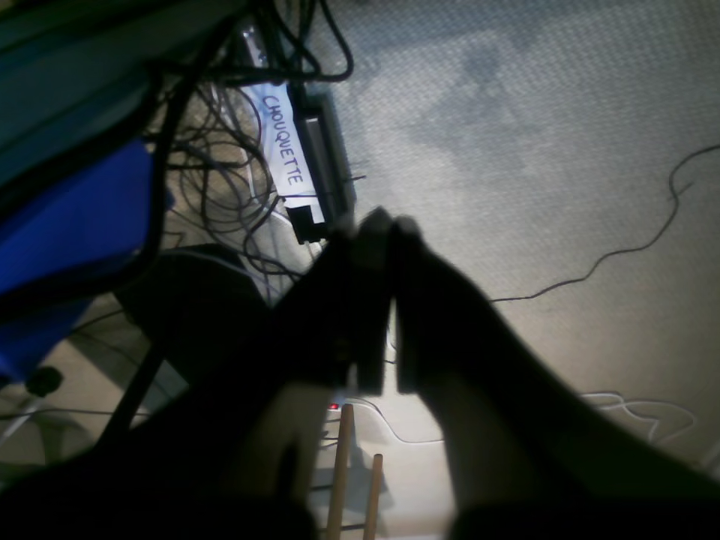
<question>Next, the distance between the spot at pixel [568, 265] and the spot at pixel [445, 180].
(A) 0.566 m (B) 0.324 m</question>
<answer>B</answer>
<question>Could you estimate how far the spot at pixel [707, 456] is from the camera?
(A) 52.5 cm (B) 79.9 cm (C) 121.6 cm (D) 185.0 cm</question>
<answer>C</answer>
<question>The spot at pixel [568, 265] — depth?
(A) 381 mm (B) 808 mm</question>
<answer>B</answer>
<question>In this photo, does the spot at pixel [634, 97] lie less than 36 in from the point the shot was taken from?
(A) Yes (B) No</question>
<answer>A</answer>
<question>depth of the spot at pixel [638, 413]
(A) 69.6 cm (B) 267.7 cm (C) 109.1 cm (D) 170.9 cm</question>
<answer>C</answer>
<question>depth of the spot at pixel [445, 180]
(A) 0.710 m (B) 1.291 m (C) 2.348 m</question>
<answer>A</answer>
